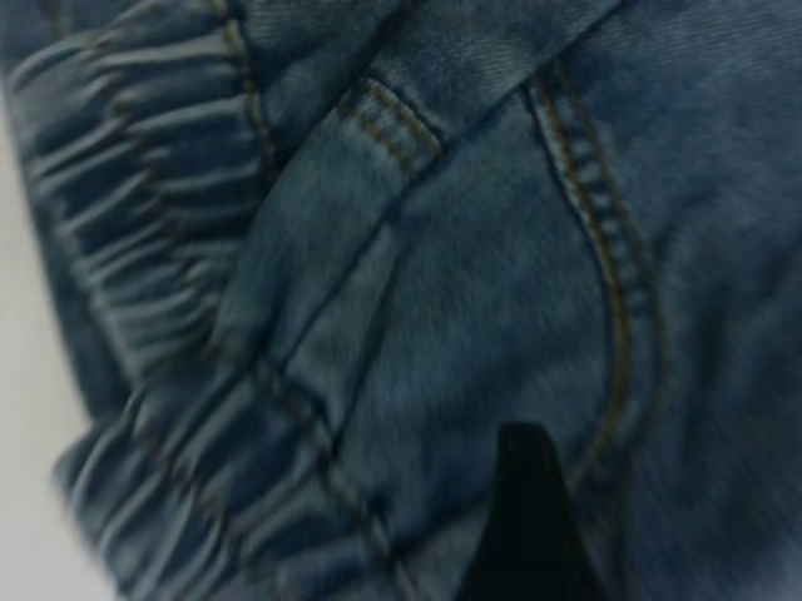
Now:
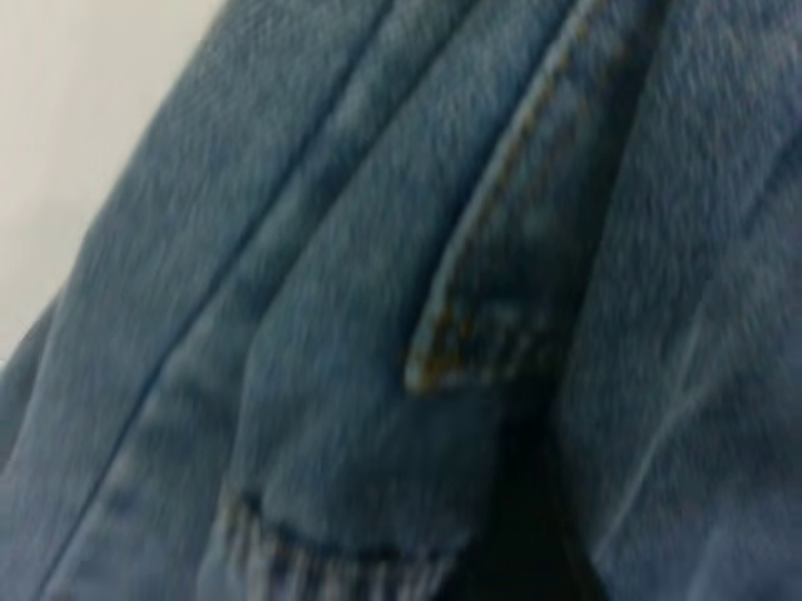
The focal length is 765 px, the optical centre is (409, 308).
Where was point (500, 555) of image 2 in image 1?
on the gripper
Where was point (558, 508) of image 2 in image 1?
on the gripper
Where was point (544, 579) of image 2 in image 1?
on the gripper
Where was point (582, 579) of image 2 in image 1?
on the gripper
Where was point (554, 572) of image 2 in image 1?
on the gripper
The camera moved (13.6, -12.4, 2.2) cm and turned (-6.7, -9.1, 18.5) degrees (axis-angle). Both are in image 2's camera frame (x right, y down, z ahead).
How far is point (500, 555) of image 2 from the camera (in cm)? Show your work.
Match in image 1: it moves with the camera, so can't triangulate
Depth: about 8.8 cm
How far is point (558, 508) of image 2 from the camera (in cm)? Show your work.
Match in image 1: it moves with the camera, so can't triangulate
Depth: about 9.8 cm
